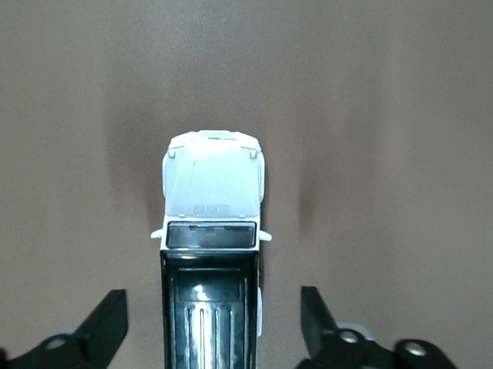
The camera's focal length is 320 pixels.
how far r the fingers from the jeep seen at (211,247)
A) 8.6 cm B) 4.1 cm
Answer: B
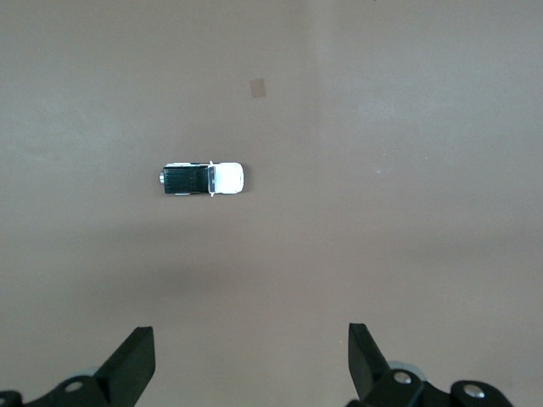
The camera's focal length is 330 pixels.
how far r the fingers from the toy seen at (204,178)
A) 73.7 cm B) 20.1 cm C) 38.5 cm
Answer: C
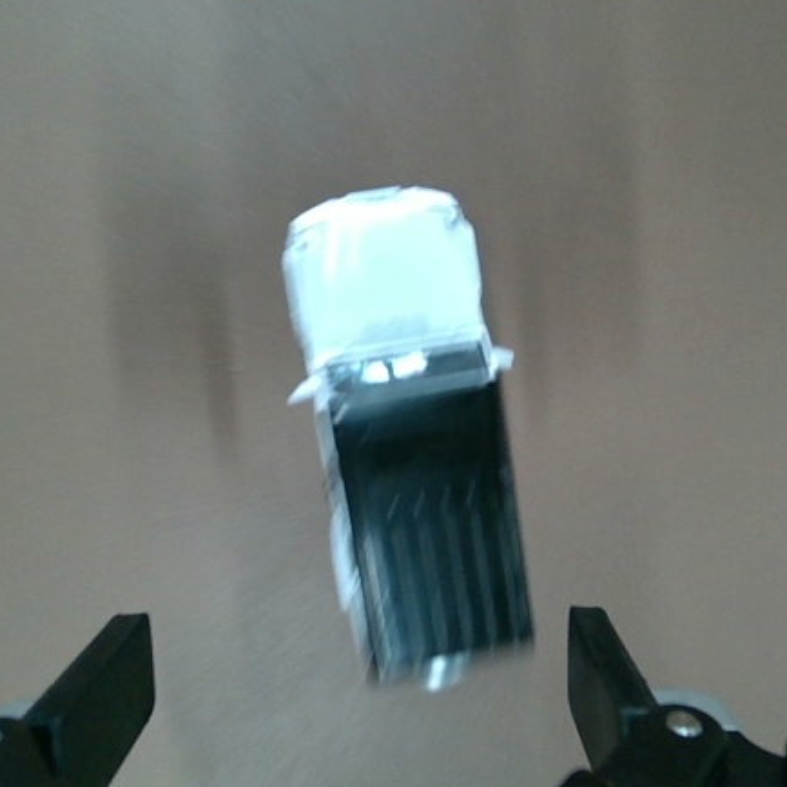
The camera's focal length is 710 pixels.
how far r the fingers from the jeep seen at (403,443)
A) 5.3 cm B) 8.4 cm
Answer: A
